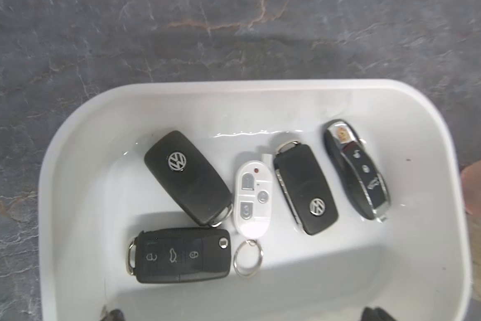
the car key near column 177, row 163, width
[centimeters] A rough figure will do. 3 centimeters
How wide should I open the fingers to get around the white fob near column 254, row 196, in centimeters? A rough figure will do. 3 centimeters
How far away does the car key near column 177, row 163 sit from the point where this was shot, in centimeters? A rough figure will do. 19 centimeters
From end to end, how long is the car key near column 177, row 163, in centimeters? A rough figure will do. 7 centimeters
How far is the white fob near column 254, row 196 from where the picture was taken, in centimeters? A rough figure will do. 20 centimeters
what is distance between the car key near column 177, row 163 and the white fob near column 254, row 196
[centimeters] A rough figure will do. 6 centimeters
